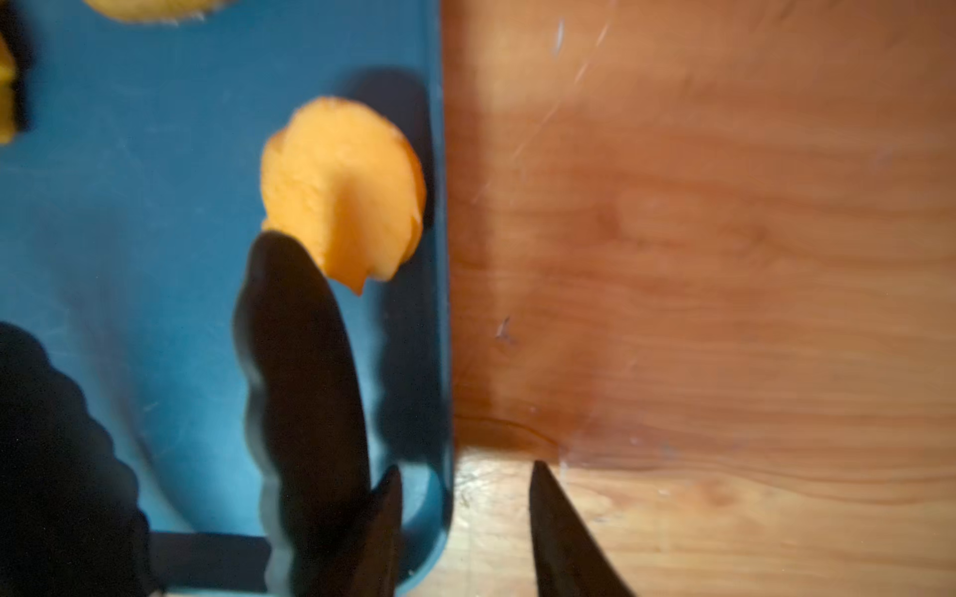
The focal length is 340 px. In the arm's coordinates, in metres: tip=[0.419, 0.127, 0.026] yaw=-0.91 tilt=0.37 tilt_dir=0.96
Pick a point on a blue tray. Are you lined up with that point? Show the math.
Blue tray: at (154, 108)
Spot straight below the gripper: (474, 455)
Gap right in the image: about -0.093 m
Gap up in the image: about 0.097 m
Image right, in the arm's axes = (cos(yaw), sin(yaw)) = (cos(-0.91), sin(-0.91)) = (0.614, -0.790)
Image up, in the arm's axes = (-sin(yaw), cos(yaw)) = (0.790, 0.614)
Move = gap right * image right + gap up * image up = -0.093 * (0.614, -0.790) + 0.097 * (0.790, 0.614) = (0.020, 0.133) m
New position = tip + move = (0.419, 0.127) + (0.020, 0.133) = (0.439, 0.260) m
Length of the move = sqrt(0.020^2 + 0.133^2) = 0.134 m
Lined up (within 0.02 m)? 0.134 >= 0.02, so no
